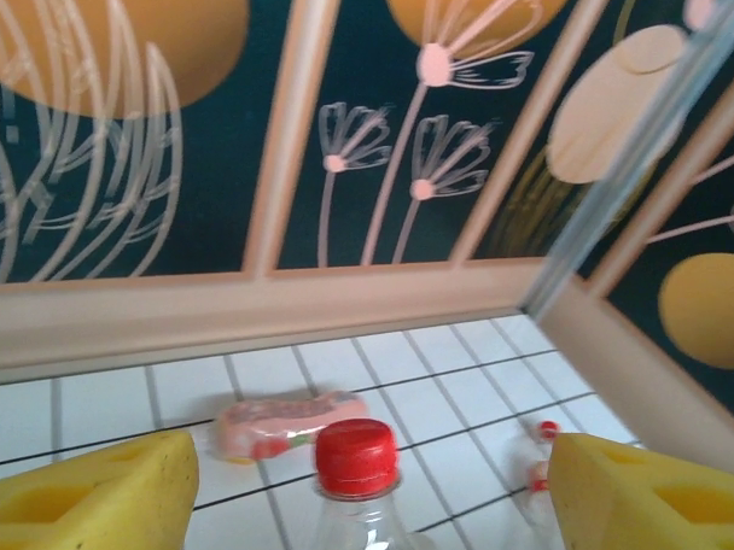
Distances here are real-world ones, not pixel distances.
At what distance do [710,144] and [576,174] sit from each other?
0.190m

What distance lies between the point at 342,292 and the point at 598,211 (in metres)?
0.492

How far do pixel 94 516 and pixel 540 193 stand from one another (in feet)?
2.679

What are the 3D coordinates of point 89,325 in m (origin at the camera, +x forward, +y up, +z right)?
(0.579, -0.061, -0.339)

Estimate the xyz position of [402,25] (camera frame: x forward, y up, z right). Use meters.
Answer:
(0.500, 0.261, 0.037)

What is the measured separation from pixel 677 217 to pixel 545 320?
321mm

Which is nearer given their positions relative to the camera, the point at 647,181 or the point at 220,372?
the point at 220,372

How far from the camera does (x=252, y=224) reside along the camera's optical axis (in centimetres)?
58.6

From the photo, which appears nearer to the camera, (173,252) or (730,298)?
(173,252)

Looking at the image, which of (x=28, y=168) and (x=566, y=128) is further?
(x=566, y=128)

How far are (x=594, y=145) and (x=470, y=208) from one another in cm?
23.6

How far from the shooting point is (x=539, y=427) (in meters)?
0.692

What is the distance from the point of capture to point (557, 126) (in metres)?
0.702

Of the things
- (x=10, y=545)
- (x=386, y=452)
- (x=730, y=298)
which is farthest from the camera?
(x=730, y=298)

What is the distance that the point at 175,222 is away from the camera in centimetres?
53.8

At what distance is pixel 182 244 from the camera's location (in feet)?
1.843

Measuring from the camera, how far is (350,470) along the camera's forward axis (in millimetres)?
163

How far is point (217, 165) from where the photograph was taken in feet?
1.694

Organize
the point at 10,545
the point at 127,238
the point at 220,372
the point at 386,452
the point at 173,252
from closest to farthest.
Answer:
the point at 10,545
the point at 386,452
the point at 127,238
the point at 173,252
the point at 220,372

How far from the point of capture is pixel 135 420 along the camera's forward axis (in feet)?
1.780

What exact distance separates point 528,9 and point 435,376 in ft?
1.676

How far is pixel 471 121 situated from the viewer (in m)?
0.627

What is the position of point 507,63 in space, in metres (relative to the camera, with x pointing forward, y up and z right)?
(0.589, 0.261, 0.173)
